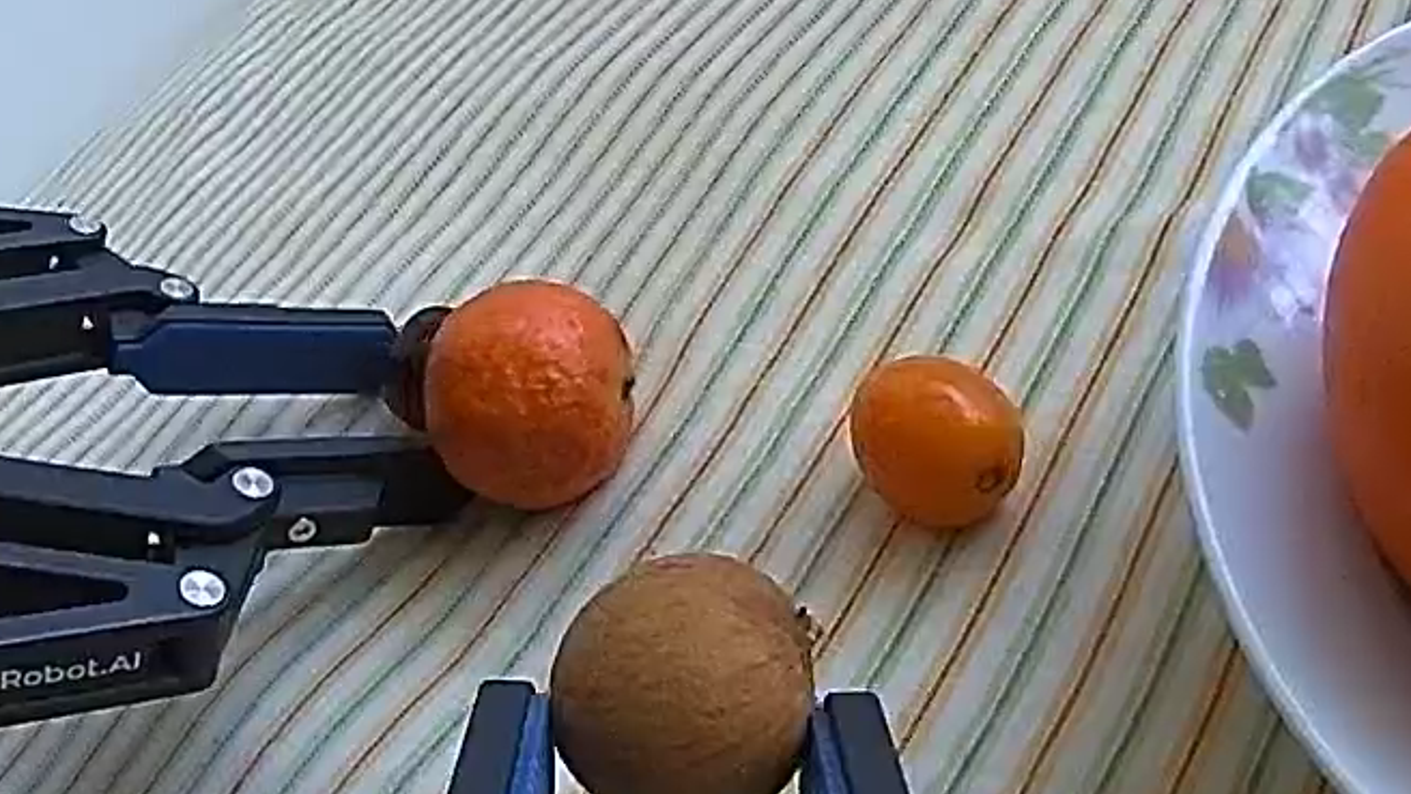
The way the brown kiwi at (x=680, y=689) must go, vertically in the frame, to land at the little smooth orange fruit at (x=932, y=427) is up.
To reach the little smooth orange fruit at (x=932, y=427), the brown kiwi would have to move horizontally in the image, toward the right.
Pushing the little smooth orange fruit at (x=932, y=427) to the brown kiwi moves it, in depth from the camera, closer
